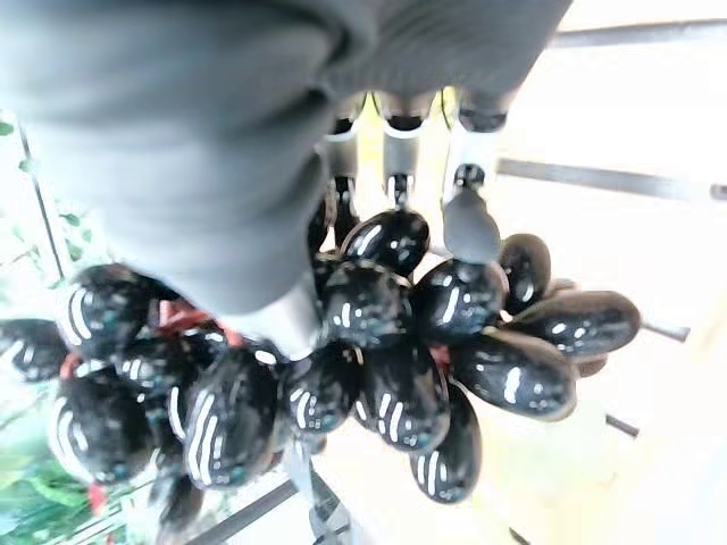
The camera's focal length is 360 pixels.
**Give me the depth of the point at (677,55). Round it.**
About 0.18 m.

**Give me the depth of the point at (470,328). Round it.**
About 0.08 m.

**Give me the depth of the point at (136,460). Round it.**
About 0.08 m.

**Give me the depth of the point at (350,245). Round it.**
About 0.10 m.

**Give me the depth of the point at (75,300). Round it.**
About 0.08 m.

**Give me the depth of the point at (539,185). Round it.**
About 0.26 m.

